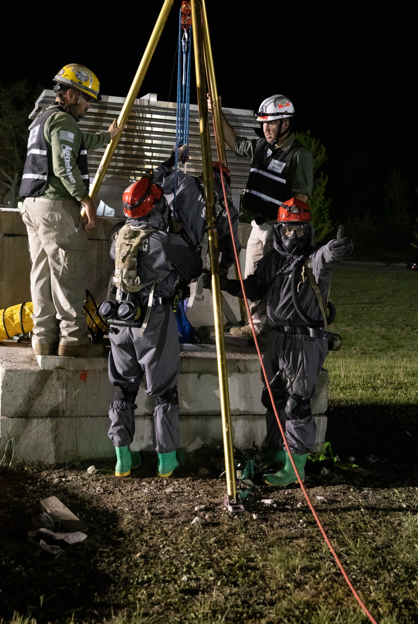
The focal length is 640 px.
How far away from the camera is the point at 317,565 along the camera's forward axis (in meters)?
3.76

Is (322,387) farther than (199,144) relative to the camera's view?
No

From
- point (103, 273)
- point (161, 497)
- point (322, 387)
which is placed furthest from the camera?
point (103, 273)

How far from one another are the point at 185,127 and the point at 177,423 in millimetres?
2639

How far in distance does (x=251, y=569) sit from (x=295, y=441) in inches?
56.8

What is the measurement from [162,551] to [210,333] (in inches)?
128

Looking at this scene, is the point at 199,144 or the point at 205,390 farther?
the point at 199,144

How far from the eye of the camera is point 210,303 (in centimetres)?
695

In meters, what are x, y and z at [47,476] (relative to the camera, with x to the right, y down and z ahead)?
(-1.27, 1.29, 5.00)

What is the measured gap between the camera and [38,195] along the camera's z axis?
5.02 m

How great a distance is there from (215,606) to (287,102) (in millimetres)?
4197

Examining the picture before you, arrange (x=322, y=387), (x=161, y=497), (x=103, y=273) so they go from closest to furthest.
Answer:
1. (x=161, y=497)
2. (x=322, y=387)
3. (x=103, y=273)

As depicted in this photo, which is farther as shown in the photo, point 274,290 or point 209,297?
point 209,297

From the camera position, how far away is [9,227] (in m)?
6.42

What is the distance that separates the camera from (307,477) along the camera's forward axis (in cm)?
532

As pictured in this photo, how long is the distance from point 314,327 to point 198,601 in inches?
90.3

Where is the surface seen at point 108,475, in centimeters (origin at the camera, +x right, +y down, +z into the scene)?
(-80, 131, 509)

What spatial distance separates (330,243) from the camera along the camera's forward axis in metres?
4.58

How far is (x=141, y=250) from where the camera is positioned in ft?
15.5

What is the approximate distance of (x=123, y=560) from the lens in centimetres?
378

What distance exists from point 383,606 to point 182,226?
296 centimetres

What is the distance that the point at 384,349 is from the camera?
40.9 feet

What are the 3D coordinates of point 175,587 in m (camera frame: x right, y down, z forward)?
(-0.18, 1.51, 3.49)
